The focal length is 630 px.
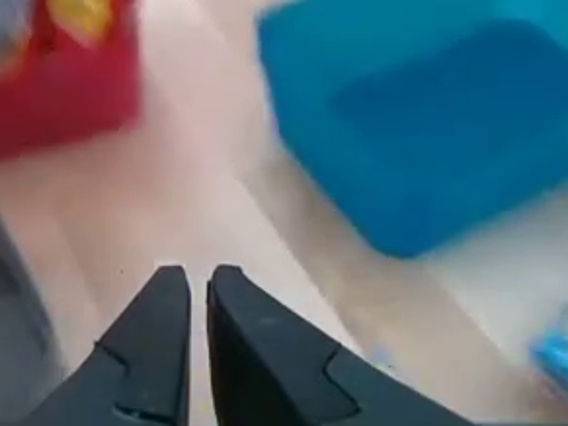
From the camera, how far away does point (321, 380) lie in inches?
2.80

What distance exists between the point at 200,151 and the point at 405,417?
290 mm

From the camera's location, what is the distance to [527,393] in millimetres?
274

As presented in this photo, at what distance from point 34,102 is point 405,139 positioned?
0.19 m

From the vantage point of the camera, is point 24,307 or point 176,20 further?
point 176,20

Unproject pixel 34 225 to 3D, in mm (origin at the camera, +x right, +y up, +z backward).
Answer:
(-130, -7, -312)

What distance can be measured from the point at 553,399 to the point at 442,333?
0.148 feet

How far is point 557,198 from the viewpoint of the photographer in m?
0.33

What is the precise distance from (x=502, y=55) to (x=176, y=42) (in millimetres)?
190

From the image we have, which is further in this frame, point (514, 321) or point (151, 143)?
point (151, 143)

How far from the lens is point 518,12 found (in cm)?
39.7

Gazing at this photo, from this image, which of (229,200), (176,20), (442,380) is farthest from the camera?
(176,20)

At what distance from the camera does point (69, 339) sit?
278 mm

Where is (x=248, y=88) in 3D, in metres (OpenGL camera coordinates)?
(-0.022, 0.073, -0.373)

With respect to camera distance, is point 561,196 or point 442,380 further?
point 561,196

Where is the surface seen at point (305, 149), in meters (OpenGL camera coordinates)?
(0.009, 0.032, -0.322)

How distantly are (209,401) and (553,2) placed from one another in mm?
289

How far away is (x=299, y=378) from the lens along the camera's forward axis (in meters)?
0.07

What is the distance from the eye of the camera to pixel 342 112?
1.182 ft

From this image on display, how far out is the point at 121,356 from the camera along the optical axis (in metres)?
0.07

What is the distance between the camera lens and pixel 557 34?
0.39 metres

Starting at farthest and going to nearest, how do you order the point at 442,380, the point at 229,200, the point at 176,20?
the point at 176,20
the point at 229,200
the point at 442,380

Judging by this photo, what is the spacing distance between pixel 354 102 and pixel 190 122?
3.60 inches
